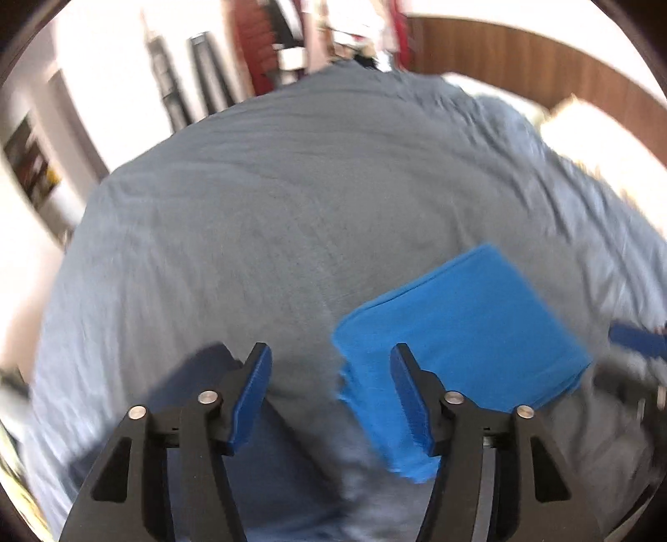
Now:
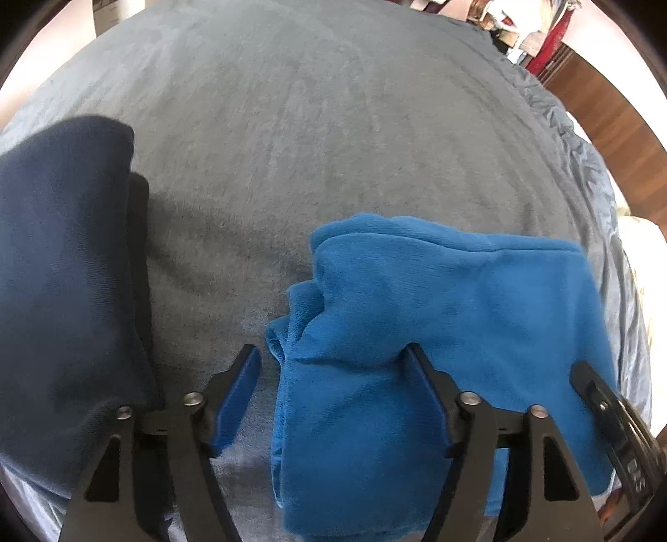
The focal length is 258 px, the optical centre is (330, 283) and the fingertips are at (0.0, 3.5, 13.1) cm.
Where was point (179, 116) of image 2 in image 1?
[223, 312]
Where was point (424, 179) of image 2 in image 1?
[378, 264]
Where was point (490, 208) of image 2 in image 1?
[428, 246]
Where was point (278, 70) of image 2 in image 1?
[253, 245]
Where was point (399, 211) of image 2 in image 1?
[374, 296]
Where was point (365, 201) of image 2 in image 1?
[353, 304]
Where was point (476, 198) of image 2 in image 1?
[415, 248]
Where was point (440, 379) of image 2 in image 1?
[424, 378]
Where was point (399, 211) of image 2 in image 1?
[373, 296]
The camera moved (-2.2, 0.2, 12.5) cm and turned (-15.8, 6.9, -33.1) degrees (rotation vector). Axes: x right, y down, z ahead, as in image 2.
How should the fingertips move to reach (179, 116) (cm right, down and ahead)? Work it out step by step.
In image 1: (223, 312)
Lens distortion: too large to triangulate
Estimated depth ≈ 14.3 cm
Right of the camera ≈ -11.8 cm
Down from the camera ≈ -13.0 cm
Offset = (right, down, depth) - fingertips = (-11.8, -13.0, 14.3) - (0.0, 3.5, 13.1) = (-11.8, -16.5, 1.2) cm
Is that point where the fingertips would close? no
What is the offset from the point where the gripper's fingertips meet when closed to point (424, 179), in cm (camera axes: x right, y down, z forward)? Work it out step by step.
In image 1: (378, 264)
Lens distortion: too large to triangulate
Estimated depth ≈ 17.5 cm
Right of the camera ≈ 7.1 cm
Down from the camera ≈ -7.9 cm
Offset = (right, down, depth) - fingertips = (7.1, -7.9, 17.5) - (0.0, 3.5, 13.1) = (7.1, -11.4, 4.4) cm
Is that point where the fingertips would close? no
